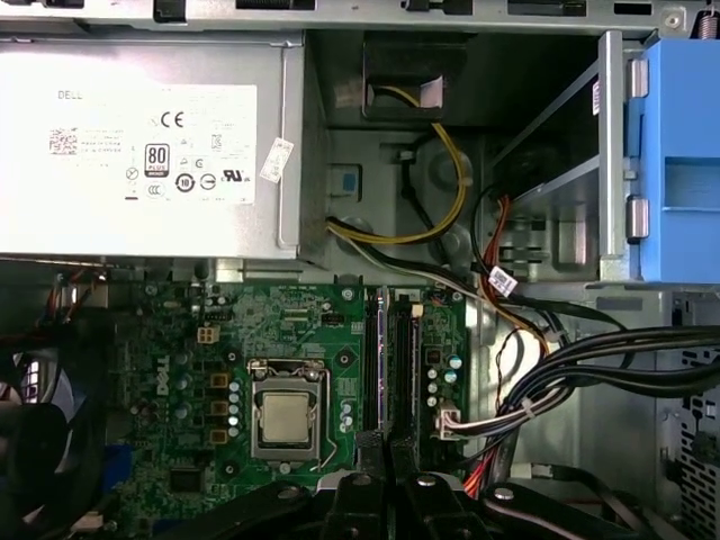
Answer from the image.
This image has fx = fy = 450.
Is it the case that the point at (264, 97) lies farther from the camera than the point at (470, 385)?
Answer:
No.
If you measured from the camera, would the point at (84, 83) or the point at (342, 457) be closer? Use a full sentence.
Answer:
The point at (84, 83) and the point at (342, 457) differ in depth, and the closer of them is the point at (84, 83).
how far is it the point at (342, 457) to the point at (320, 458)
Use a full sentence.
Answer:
The 3D distance between the point at (342, 457) and the point at (320, 458) comes to 1.5 centimeters.
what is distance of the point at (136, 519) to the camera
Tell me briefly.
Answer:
The point at (136, 519) sits 29.3 centimeters from the camera.
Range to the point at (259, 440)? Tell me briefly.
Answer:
The depth at the point at (259, 440) is 29.0 centimeters.
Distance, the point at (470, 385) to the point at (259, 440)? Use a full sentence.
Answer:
distance from the point at (470, 385) to the point at (259, 440) is roughly 14.5 centimeters
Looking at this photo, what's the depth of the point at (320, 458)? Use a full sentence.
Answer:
The camera sees the point at (320, 458) at a depth of 29.2 centimeters.
